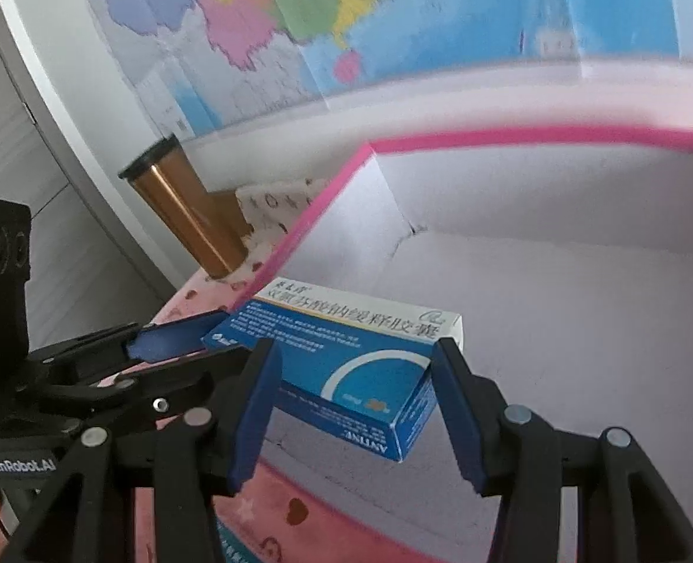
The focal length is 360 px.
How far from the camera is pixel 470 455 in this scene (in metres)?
0.070

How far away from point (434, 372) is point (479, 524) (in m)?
0.124

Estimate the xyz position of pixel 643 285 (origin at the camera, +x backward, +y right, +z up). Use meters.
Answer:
(-0.190, 0.207, -0.007)

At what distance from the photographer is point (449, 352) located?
101mm

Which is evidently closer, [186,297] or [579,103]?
[579,103]

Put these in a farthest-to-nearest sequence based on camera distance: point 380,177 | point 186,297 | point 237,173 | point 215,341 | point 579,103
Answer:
1. point 237,173
2. point 186,297
3. point 380,177
4. point 579,103
5. point 215,341

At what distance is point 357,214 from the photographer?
288 mm

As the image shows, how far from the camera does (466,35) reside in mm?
203

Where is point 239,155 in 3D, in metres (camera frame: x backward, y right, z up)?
(-0.486, -0.157, 0.180)

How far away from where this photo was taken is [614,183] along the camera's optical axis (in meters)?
0.184

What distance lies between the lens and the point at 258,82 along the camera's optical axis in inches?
13.89

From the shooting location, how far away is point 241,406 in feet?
0.258

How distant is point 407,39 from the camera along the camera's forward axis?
0.757 feet

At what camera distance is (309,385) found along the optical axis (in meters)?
0.116

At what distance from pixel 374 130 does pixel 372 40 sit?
91 mm

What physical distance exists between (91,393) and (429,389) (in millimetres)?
112

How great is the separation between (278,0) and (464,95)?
0.636 feet

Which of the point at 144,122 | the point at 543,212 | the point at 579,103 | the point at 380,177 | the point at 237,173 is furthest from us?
the point at 144,122

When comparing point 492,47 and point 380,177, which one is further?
point 380,177

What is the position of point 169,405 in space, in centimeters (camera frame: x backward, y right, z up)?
(-10.3, -5.7, -4.1)

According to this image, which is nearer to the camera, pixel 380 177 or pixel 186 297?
pixel 380 177

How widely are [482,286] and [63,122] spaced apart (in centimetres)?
143.9

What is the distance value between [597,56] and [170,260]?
4.779 feet
